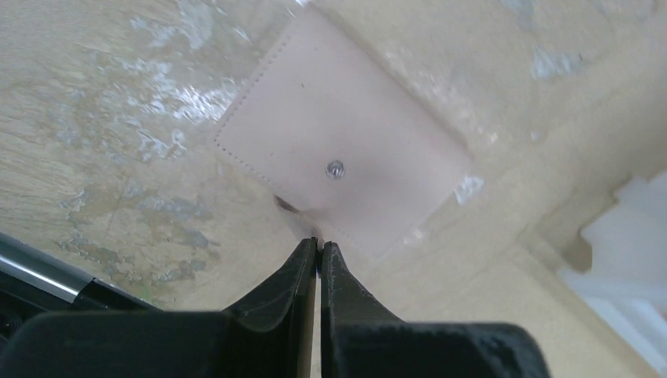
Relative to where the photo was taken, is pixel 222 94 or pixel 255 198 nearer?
pixel 222 94

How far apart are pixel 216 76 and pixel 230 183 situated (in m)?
0.054

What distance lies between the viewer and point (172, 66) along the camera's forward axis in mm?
155

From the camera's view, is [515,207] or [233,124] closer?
[233,124]

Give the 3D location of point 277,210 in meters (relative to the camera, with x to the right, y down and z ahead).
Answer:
(-0.034, 0.010, 0.187)

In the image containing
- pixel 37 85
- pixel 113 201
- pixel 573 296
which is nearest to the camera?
pixel 37 85

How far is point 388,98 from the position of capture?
161mm

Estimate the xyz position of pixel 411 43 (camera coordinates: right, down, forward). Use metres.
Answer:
(0.033, -0.068, 0.153)

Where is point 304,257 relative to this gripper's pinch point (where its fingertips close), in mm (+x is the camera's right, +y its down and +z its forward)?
(-4, -2, -32)

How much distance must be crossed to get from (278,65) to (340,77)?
0.096 feet

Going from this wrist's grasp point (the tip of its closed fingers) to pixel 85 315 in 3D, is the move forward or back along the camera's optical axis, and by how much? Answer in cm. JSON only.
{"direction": "back", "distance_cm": 11.6}

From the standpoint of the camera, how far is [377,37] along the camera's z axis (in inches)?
5.99

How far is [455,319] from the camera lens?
0.223m

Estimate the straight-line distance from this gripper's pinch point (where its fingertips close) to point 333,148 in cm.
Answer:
5.1

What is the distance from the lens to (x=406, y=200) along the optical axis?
18.4 centimetres

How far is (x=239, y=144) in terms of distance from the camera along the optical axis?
17.0cm

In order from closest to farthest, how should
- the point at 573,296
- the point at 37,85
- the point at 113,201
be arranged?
the point at 37,85, the point at 113,201, the point at 573,296

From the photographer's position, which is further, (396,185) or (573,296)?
(573,296)

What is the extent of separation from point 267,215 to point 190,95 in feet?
0.237

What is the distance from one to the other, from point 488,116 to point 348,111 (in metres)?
0.070

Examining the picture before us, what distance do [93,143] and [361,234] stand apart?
0.147 meters

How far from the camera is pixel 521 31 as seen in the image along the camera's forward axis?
15.2 centimetres

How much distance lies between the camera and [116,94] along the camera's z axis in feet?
0.524

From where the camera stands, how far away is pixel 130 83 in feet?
0.518

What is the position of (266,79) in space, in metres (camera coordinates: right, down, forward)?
(-0.034, -0.053, 0.157)

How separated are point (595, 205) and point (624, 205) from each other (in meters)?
0.013

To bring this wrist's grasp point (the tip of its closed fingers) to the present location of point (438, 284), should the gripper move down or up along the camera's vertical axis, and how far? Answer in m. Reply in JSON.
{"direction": "down", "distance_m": 0.034}
